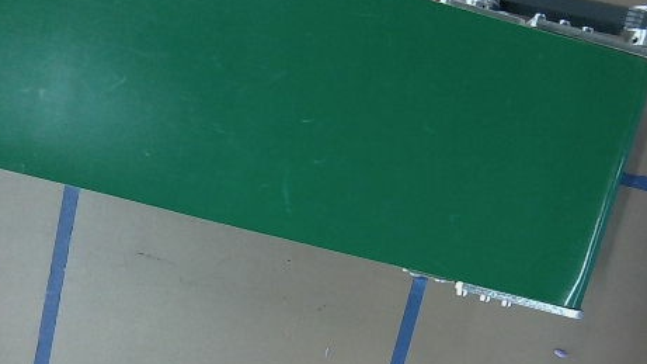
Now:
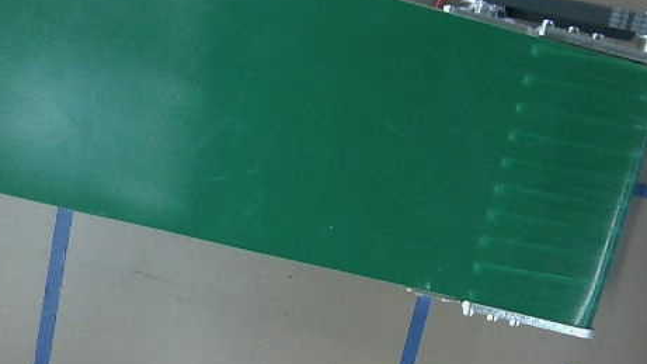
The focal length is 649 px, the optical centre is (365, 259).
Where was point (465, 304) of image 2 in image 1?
[458, 284]
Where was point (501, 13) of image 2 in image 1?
[496, 6]
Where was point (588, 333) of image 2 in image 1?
[577, 314]
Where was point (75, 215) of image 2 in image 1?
[80, 197]
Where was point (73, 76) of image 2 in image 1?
[84, 59]
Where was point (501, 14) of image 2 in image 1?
[496, 7]
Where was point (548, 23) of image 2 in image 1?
[539, 16]
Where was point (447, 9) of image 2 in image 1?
[444, 0]
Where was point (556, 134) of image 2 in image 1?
[548, 121]
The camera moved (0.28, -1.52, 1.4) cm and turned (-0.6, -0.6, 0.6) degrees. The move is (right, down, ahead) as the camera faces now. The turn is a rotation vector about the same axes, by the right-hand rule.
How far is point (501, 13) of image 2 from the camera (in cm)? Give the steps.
Match in image 1: (496, 6)
Lens distortion: small
With the camera's turn undone = (496, 6) rotated by (0.6, 0.6, -0.6) degrees = (501, -4)
Parallax in y = -4 − 13 = -17 px
Pixels from centre = -4 − 259 = -263 px
Depth = (focal length × move down − pixels from centre × move ahead) / parallax = (649 × (-1.52) − (-263) × 1.4) / (-17) = (-986.48 − (-368.2)) / (-17) = -618.28 / (-17) = 36.4 cm
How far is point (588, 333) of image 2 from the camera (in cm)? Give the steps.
Match in image 1: (577, 314)
Lens distortion: small
With the camera's turn undone = (577, 314) rotated by (0.6, 0.6, -0.6) degrees = (585, 305)
Parallax in y = 305 − 333 = -28 px
Pixels from centre = 305 − 259 = 46 px
Depth = (focal length × move down − pixels from centre × move ahead) / parallax = (649 × (-1.52) − 46 × 1.4) / (-28) = (-986.48 − 64.4) / (-28) = -1050.88 / (-28) = 37.5 cm
